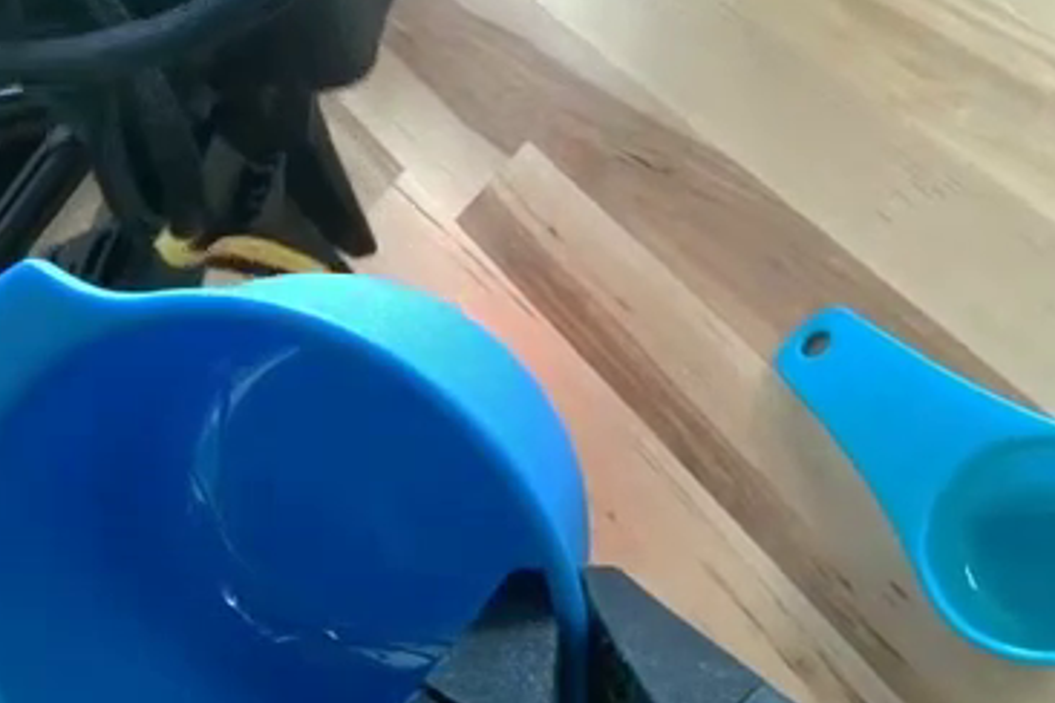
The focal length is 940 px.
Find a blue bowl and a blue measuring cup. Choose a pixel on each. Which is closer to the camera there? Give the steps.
Blue bowl: pixel (260, 479), depth ~ 13.9 cm
Blue measuring cup: pixel (1027, 505), depth ~ 25.0 cm
Compare the depths: 13.9 < 25.0
Closer to the camera: blue bowl
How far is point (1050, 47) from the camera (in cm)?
29.1
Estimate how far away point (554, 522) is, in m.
0.093
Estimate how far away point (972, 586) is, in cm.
25.6
